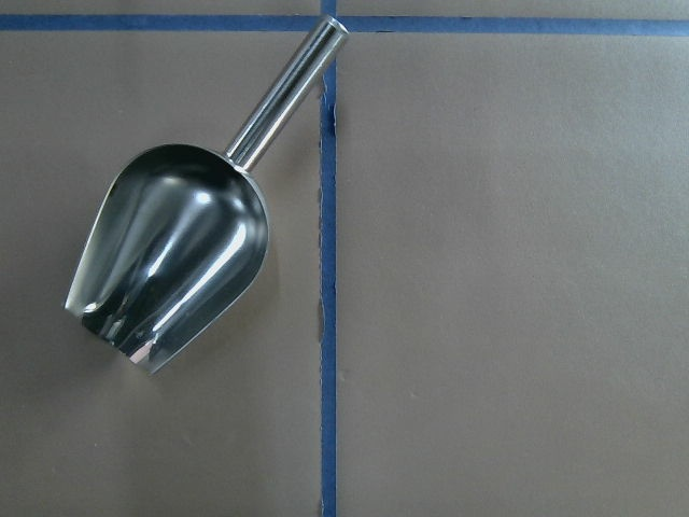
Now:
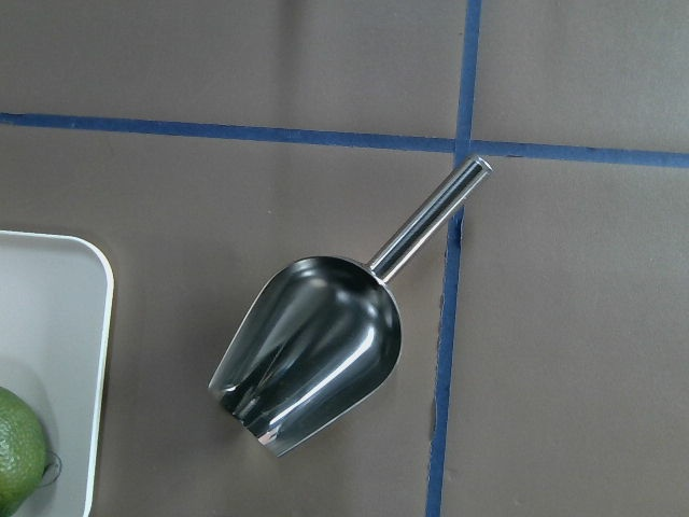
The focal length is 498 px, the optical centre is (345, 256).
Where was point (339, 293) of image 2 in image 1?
[200, 189]
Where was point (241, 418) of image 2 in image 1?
[111, 339]
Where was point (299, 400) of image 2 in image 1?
[170, 311]
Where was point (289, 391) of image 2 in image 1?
[156, 302]
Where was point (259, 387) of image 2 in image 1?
[125, 302]
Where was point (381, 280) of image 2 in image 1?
[240, 167]
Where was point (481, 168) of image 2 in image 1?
[335, 30]
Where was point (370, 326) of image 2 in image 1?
[239, 223]
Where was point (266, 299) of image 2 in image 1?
[116, 202]
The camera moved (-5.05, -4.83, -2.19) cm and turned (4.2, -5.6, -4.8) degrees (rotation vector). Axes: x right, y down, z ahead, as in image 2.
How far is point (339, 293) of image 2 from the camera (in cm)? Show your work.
Same point in image 1: (200, 189)
Lens distortion: small
Without the rotation = (200, 189) rotated by (-4.2, 5.6, 4.8) degrees = (257, 217)
Shift in x = 257 - 339 = -82 px
Pixels from centre = 257 - 345 = -88 px
Depth = (focal length * move right - pixels from centre * move ahead) / shift = (498 * (-5.05) - (-88) * (-2.19)) / (-82) = (-2514.9 - 192.72) / (-82) = -2707.62 / (-82) = 33.0 cm
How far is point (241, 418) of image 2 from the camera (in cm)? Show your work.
Same point in image 1: (111, 339)
Lens distortion: small
Without the rotation = (111, 339) rotated by (-4.2, 5.6, 4.8) degrees = (158, 355)
Shift in x = 158 - 241 = -83 px
Pixels from centre = 158 - 345 = -187 px
Depth = (focal length * move right - pixels from centre * move ahead) / shift = (498 * (-5.05) - (-187) * (-2.19)) / (-83) = (-2514.9 - 409.53) / (-83) = -2924.43 / (-83) = 35.2 cm
